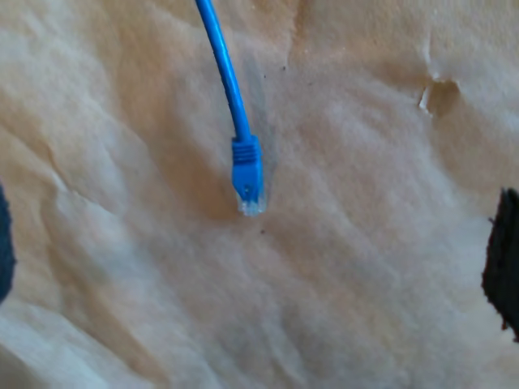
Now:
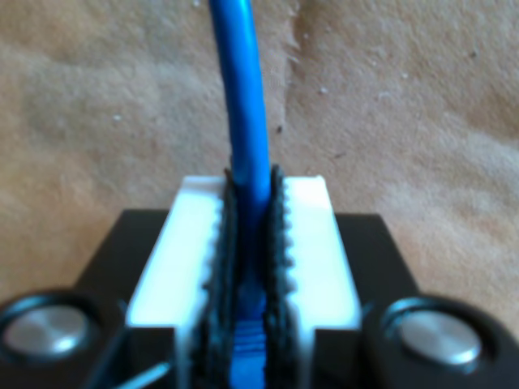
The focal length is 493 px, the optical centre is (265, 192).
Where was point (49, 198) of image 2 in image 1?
[180, 86]
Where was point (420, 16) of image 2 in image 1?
[351, 22]
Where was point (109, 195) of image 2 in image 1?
[205, 88]
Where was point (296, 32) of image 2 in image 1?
[295, 24]
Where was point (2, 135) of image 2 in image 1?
[166, 55]
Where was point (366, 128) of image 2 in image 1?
[324, 72]
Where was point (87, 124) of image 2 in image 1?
[201, 55]
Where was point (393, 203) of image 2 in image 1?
[334, 111]
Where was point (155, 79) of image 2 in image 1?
[232, 38]
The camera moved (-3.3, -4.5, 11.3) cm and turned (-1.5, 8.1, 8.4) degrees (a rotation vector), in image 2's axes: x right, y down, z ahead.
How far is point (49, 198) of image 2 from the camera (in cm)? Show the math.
Match in image 1: (180, 86)
Lens distortion: small
With the camera's turn undone = (180, 86) rotated by (1.5, -8.1, -8.4) degrees = (89, 88)
Disparity in y = 88 - 198 = -110 px
Pixels from centre = 88 - 192 = -104 px
Depth = (focal length · move down - pixels from centre · move ahead) / disparity = (493 · (-4.5) - (-104) · 11.3) / (-110) = (-2218.5 - (-1175.2)) / (-110) = -1043.3 / (-110) = 9.5 cm
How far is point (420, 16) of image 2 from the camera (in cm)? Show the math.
Match in image 1: (351, 22)
Lens distortion: small
With the camera's turn undone = (351, 22) rotated by (1.5, -8.1, -8.4) degrees = (255, 4)
Disparity in x = 255 - 420 = -165 px
Pixels from centre = 255 - 265 = -10 px
Depth = (focal length · move right - pixels from centre · move ahead) / disparity = (493 · (-3.3) - (-10) · 11.3) / (-165) = (-1626.9 - (-113)) / (-165) = -1513.9 / (-165) = 9.2 cm
